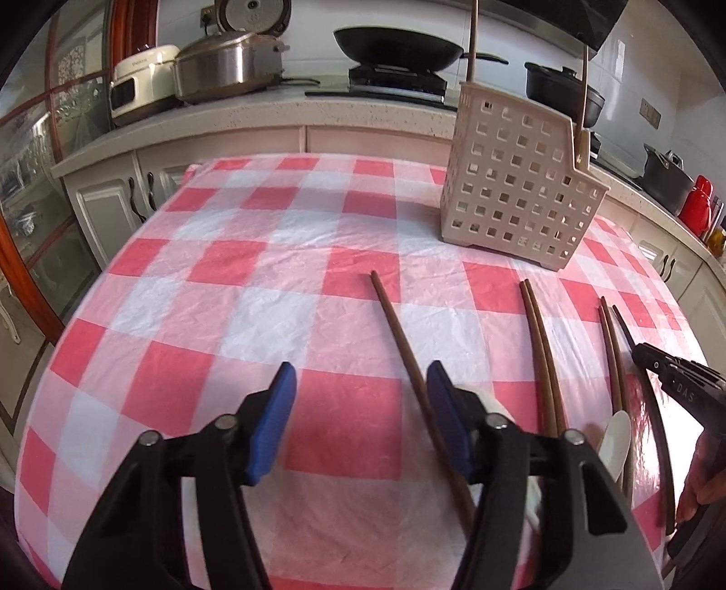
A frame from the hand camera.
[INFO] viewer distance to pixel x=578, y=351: 170 mm.
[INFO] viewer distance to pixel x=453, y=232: 240 mm.
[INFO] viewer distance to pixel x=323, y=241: 236 mm.
